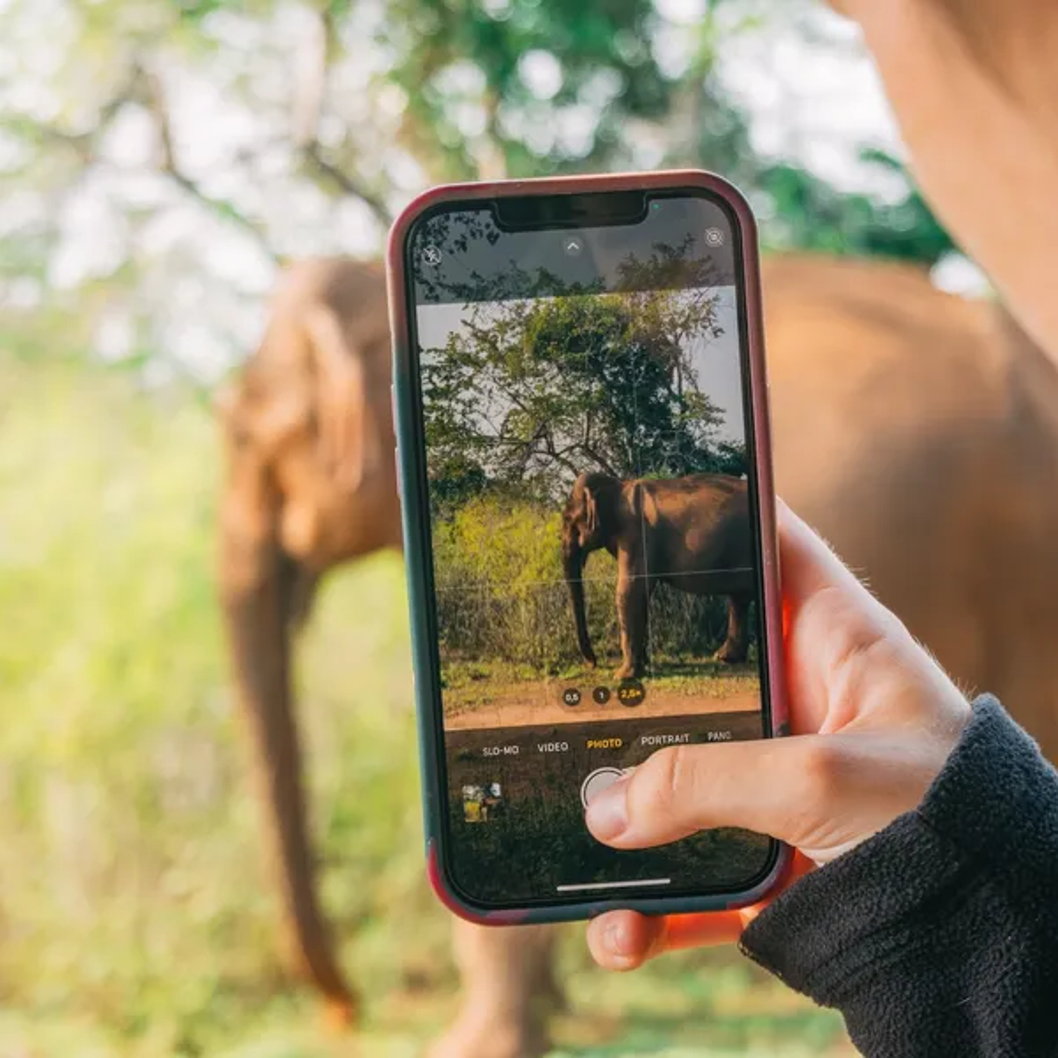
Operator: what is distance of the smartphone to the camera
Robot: 50 centimeters
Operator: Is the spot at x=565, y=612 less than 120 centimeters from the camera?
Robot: yes
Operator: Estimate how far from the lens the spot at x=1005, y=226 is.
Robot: 48 centimeters
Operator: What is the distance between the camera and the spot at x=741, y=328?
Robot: 51 centimeters
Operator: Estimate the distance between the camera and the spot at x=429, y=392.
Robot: 51 centimeters
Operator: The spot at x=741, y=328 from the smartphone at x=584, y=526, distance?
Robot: 5 centimeters
